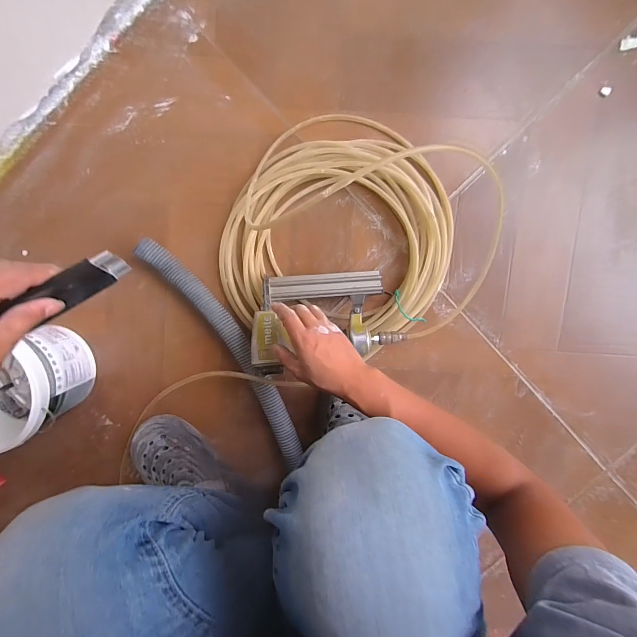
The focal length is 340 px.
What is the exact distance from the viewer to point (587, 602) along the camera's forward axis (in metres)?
0.240

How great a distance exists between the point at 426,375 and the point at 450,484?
15.97 inches

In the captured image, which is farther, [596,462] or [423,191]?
[596,462]

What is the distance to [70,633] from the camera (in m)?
0.185

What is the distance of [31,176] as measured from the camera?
1.963 ft

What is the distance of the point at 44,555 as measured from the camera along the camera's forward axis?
20.4cm

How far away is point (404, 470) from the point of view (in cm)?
21.2

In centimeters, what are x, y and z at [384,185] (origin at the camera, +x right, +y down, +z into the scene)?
(11.2, -22.7, 57.6)

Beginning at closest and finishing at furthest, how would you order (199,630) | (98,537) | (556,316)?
(98,537) → (199,630) → (556,316)

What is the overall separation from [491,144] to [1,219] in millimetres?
885

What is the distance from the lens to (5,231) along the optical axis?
0.613 meters

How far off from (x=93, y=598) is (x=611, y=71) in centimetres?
93.7

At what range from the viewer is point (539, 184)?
0.590 metres

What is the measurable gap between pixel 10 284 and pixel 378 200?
0.521 m

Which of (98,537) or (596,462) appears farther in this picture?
(596,462)

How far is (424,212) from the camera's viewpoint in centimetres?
57.0

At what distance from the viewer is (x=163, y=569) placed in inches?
9.31

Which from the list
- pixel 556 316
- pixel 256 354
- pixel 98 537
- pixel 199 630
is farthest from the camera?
pixel 556 316

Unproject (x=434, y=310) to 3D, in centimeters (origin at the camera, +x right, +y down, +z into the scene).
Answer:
(21.7, -1.5, 62.6)

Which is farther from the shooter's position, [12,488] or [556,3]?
[12,488]

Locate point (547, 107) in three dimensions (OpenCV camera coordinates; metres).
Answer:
(0.392, -0.361, 0.575)

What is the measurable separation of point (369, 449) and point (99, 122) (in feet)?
2.298

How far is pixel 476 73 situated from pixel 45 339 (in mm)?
842
